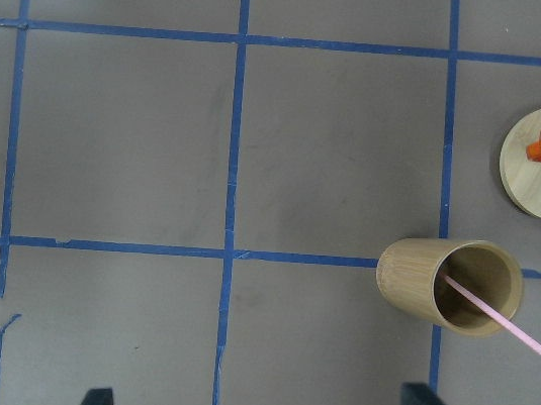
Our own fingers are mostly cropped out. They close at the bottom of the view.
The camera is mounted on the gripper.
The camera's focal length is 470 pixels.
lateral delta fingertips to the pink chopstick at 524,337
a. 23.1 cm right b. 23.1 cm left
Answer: a
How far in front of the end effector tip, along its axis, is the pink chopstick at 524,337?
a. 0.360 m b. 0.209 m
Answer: b
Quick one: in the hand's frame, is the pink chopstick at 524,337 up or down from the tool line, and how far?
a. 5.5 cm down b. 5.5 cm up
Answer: a
